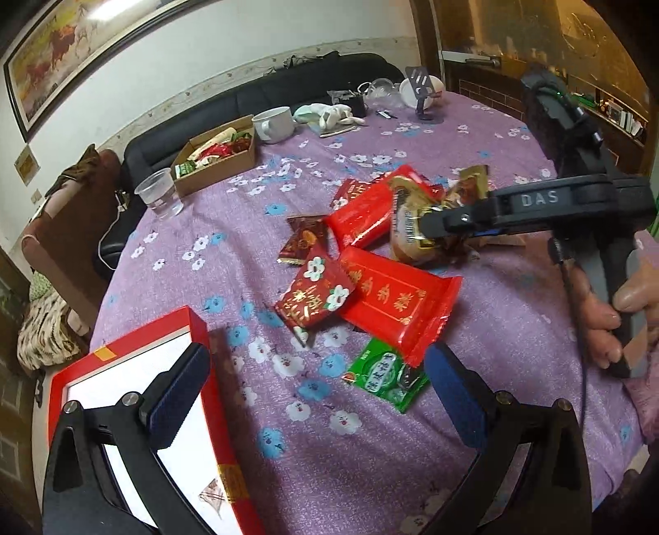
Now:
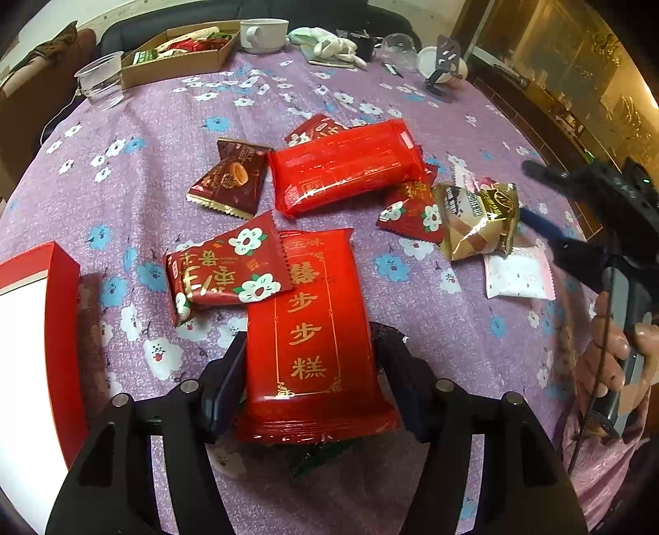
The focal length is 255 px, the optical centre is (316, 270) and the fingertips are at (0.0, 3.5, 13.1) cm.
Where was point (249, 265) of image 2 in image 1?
[325, 285]
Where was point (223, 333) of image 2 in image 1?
[327, 337]
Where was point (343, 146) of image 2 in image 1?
[372, 198]
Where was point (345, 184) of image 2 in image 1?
[381, 223]
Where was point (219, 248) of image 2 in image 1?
[301, 285]
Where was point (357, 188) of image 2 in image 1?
[390, 223]
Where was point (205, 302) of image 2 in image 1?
[311, 323]
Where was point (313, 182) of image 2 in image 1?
[359, 229]
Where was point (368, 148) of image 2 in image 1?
[389, 193]
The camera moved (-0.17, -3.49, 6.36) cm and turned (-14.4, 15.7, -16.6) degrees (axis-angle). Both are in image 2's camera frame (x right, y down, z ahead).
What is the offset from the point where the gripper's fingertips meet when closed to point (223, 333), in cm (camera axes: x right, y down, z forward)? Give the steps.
In image 1: (327, 337)
Lens distortion: small
With the camera's turn undone = (327, 337) rotated by (14.4, -15.7, 16.6) degrees = (247, 263)
Disparity in y = 263 - 333 = -70 px
Pixels from centre = 263 - 270 = -7 px
Depth = (focal length · move down - pixels from centre · move ahead) / disparity = (255 · (-3.49) - (-7) · 6.36) / (-70) = (-889.95 - (-44.52)) / (-70) = -845.43 / (-70) = 12.1 cm
Right of the camera ≈ -4.7 cm
Down from the camera ≈ 3.2 cm
From the fingertips = (right, down, depth) - fingertips = (-4.7, 3.2, 12.1) - (0.0, 3.5, 13.1) = (-4.7, -0.3, -1.0) cm
Would the fingertips close on that exact spot? maybe
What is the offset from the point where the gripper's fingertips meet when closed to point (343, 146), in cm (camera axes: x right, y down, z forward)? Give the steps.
In image 1: (372, 198)
Lens distortion: too large to triangulate
Estimated depth ≈ 15.8 cm
Right of the camera ≈ 1.8 cm
Down from the camera ≈ -8.4 cm
From the fingertips = (right, down, depth) - fingertips = (1.8, -8.4, 15.8) - (0.0, 3.5, 13.1) = (1.8, -11.9, 2.7) cm
Would the fingertips close on that exact spot? no
